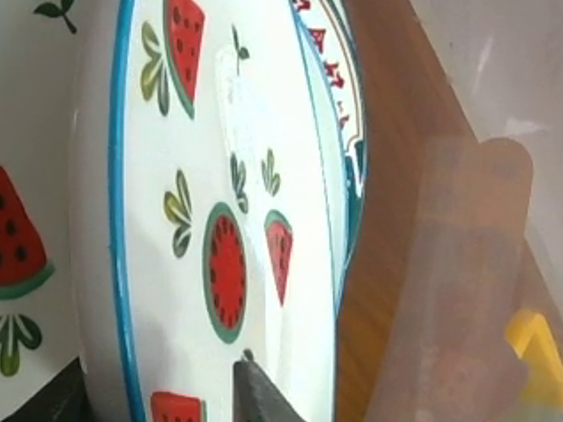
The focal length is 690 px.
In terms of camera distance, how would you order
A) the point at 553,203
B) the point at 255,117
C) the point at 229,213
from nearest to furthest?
the point at 229,213 → the point at 255,117 → the point at 553,203

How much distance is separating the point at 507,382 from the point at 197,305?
176mm

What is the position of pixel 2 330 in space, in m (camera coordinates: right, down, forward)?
(-0.073, 0.031, 0.172)

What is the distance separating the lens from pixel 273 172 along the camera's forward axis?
0.735ft

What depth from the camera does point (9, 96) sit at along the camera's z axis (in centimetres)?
17.1

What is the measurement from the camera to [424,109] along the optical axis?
0.41 metres

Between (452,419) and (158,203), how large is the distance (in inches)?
7.80

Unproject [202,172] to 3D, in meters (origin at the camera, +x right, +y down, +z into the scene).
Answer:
(-0.020, -0.009, 0.175)

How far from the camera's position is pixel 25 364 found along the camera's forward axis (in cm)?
17.7

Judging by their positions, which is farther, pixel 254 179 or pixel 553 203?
pixel 553 203

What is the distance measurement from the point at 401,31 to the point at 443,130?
0.07 metres

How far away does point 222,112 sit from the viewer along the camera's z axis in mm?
190

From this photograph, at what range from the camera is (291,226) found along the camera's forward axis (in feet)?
0.77

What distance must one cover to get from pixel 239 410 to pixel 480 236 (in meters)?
0.21

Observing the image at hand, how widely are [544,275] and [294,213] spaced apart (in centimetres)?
12.0

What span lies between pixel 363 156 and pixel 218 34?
13.1 cm

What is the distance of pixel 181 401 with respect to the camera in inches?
5.88

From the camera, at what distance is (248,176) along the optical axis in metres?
0.20

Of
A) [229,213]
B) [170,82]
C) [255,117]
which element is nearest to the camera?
[170,82]

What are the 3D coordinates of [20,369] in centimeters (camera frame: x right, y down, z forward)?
(-7.0, 4.2, 17.5)

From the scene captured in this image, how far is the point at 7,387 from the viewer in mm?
173

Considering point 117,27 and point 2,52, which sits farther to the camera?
point 2,52

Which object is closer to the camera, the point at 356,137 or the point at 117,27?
the point at 117,27
